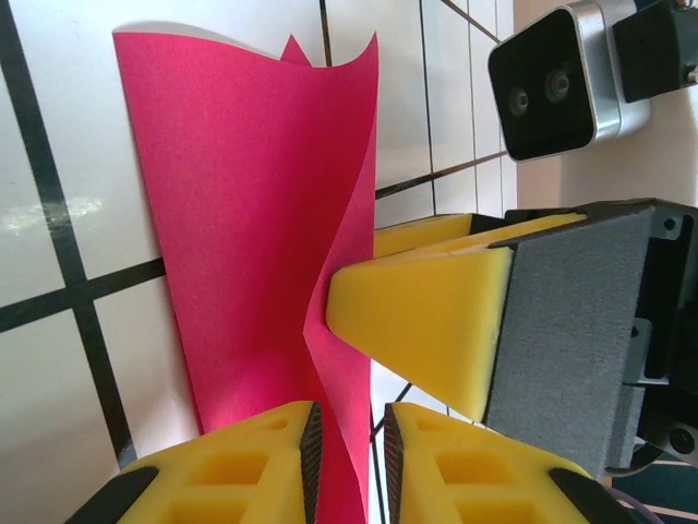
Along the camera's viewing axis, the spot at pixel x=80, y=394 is 8.0 centimeters out.
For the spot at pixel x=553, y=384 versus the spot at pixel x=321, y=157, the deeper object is the spot at pixel x=321, y=157.
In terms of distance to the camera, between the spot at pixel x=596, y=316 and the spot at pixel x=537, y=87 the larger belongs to the spot at pixel x=537, y=87.
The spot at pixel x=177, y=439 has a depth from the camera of 9.9 centimeters.
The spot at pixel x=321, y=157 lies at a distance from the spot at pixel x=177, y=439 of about 8.4 centimeters.
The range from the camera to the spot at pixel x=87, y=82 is 7.9 centimeters.
